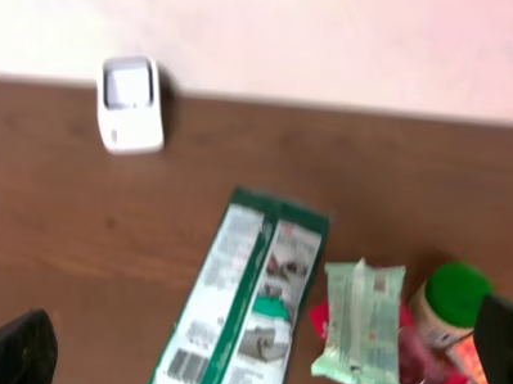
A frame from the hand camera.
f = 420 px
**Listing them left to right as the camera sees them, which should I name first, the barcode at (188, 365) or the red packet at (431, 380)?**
The barcode

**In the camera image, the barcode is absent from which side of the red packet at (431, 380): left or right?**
Right

